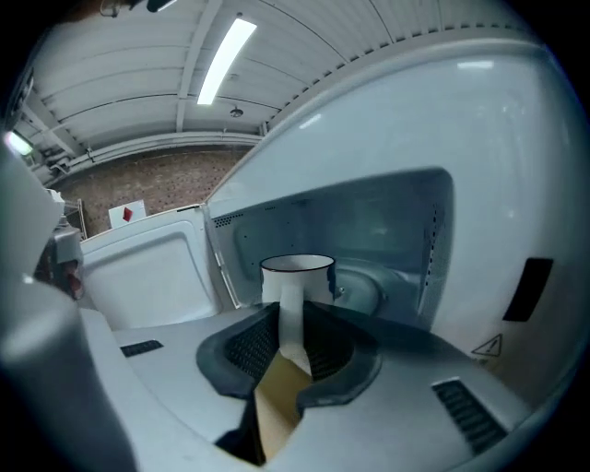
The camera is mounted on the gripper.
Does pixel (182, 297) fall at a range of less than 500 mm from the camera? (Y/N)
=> Y
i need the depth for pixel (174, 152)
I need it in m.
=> ~1.955 m
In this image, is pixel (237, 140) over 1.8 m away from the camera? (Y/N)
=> Y
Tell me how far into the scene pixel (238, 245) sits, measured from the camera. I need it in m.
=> ~0.276 m
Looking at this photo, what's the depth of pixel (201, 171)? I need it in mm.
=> ~2358 mm
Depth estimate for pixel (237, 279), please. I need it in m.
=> ~0.278 m
